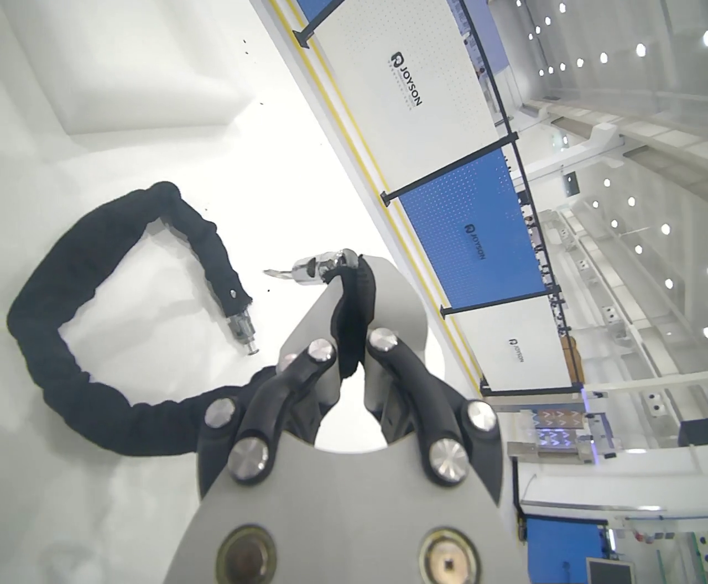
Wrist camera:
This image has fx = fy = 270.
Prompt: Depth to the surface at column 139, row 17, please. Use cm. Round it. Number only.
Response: 21

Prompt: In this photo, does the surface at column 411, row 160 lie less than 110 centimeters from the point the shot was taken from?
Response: No

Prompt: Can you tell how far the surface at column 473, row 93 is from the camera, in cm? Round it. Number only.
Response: 197

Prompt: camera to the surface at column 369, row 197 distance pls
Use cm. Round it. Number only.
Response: 230

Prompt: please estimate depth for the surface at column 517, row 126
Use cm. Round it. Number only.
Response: 455

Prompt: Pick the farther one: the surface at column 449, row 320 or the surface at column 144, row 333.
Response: surface at column 449, row 320

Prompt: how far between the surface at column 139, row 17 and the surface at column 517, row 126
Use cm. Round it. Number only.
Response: 593

